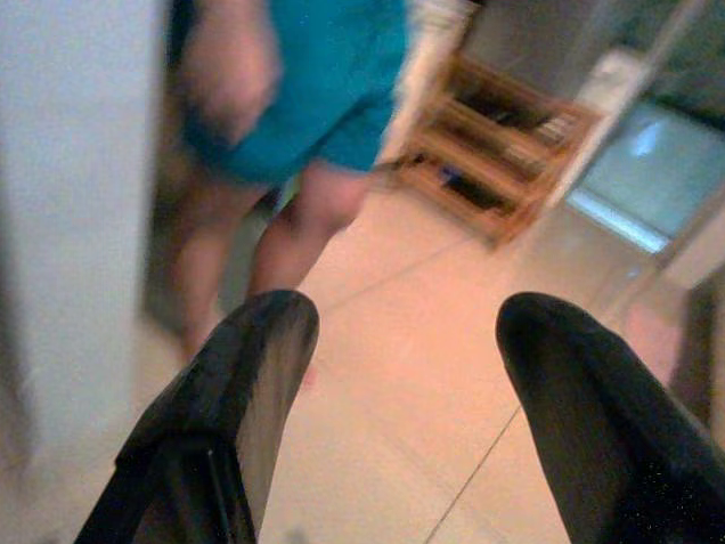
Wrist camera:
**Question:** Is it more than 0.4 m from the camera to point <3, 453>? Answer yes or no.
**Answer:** Yes

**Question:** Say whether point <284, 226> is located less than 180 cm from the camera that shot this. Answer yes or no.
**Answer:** Yes

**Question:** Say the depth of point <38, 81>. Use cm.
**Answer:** 37.9 cm

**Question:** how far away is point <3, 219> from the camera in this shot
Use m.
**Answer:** 0.427 m

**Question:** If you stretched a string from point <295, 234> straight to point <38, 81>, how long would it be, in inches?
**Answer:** 19.0 in

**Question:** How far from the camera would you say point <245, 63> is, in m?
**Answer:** 0.433 m

